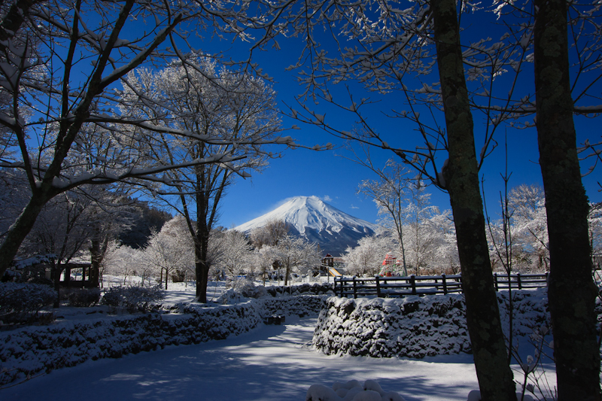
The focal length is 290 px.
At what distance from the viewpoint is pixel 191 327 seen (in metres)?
10.6

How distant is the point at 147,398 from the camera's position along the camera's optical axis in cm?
518

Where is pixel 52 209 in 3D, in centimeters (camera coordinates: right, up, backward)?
(-989, -36, -1169)

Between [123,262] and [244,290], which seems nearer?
[244,290]

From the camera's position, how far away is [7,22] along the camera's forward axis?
9.61 ft

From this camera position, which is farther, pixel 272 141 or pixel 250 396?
pixel 250 396

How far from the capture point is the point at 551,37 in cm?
170

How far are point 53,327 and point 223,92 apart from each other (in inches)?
268

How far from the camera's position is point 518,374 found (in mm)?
6121

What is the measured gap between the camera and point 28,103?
3.64 m

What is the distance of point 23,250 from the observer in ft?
41.3

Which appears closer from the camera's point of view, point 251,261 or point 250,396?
point 250,396

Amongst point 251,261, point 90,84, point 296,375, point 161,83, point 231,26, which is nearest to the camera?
point 90,84

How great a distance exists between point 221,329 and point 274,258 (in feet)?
90.5

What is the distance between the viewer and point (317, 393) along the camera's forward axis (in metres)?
2.78

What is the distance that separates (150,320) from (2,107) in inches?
271

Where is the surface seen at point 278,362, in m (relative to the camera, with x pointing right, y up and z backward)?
(-0.61, -4.27, -7.76)

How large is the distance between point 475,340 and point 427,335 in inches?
306

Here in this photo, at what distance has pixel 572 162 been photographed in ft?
5.14

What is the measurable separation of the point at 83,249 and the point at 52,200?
13.6 ft

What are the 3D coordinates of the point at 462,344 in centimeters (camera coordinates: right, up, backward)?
(449, -402, -817)

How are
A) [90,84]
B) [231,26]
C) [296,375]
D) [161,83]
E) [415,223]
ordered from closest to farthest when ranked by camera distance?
[90,84]
[231,26]
[296,375]
[161,83]
[415,223]

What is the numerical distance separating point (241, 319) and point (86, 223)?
7.50 m
